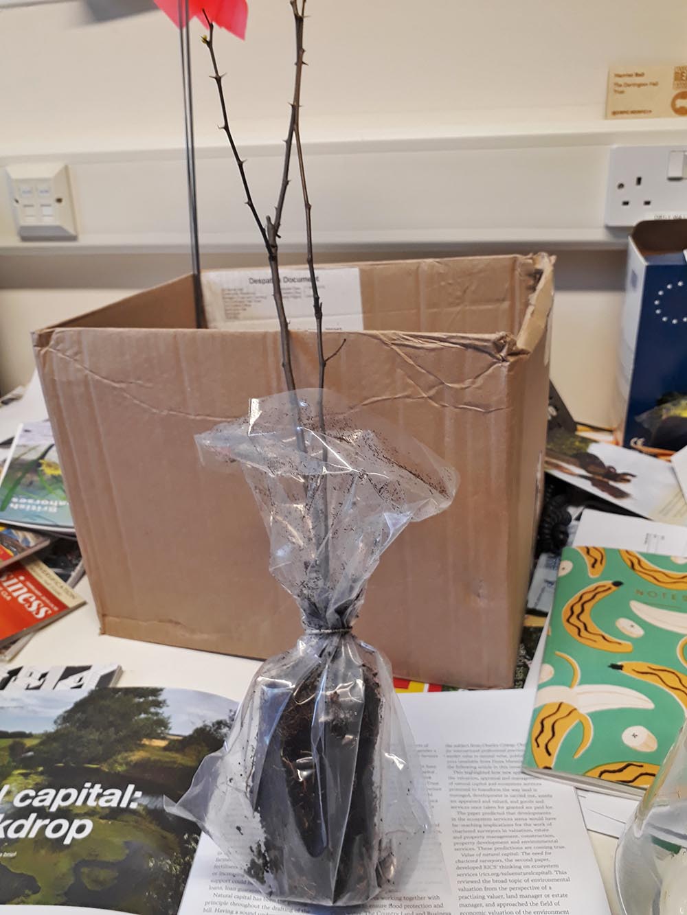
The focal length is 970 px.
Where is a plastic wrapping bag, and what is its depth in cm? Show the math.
Position in the image: (332, 686)
Opposite edges: (314, 902), (329, 393)
Apparent span = sqrt((329 - 314)^2 + (902 - 393)^2) = 509 px
Real span: about 28.2 cm
Distance from the camera = focal length * real span / apparent span = 970 * 28.2 / 509 = 53.7 cm
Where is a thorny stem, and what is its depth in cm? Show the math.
Position in the image: (265, 230)
Opposite edges: (206, 14), (301, 449)
Apparent span = sqrt((301 - 206)^2 + (449 - 14)^2) = 445 px
Real span: about 25.2 cm
Distance from the camera = focal length * real span / apparent span = 970 * 25.2 / 445 = 54.9 cm
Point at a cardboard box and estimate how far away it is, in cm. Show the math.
Position in the image: (214, 522)
Opposite edges: (63, 470), (543, 448)
Apparent span = sqrt((543 - 63)^2 + (470 - 448)^2) = 481 px
Real span: about 33.2 cm
Distance from the camera = focal length * real span / apparent span = 970 * 33.2 / 481 = 67.0 cm
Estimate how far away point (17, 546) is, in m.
0.814
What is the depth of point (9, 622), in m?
0.748
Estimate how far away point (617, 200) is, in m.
0.896
